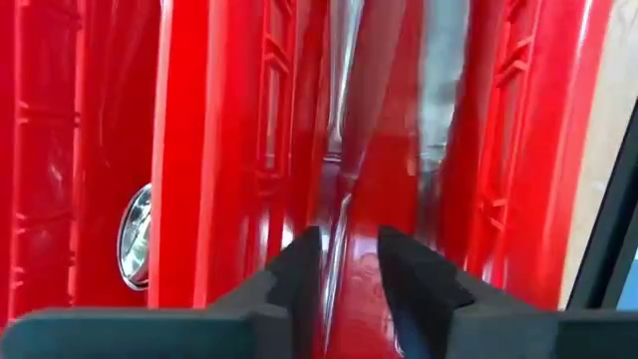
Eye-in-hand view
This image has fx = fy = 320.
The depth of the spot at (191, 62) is nine centimetres.
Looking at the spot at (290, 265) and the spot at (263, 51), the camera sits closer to the spot at (290, 265).
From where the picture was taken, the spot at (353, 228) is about seventeen centimetres away.
